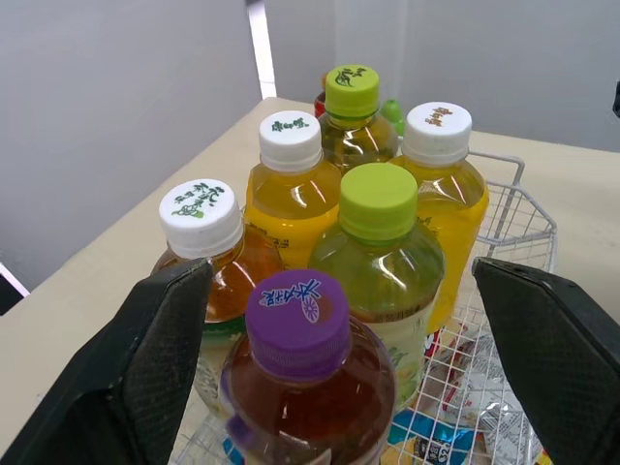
Prompt: Can you tell how far the spot at (x=433, y=203) is from the camera? No need to be exact. Say it as you would aloud.
Response: twenty centimetres

Prompt: Next: the spot at (x=235, y=320) or the spot at (x=364, y=364), which is closer to the camera?
Response: the spot at (x=364, y=364)

Prompt: The spot at (x=283, y=371) or the spot at (x=445, y=202), which one's closer?
Response: the spot at (x=283, y=371)

Prompt: how about the spot at (x=427, y=127), is it farther than 30 centimetres from the camera
Response: no

Prompt: is the spot at (x=543, y=357) closer than 10 centimetres to the camera
Response: yes

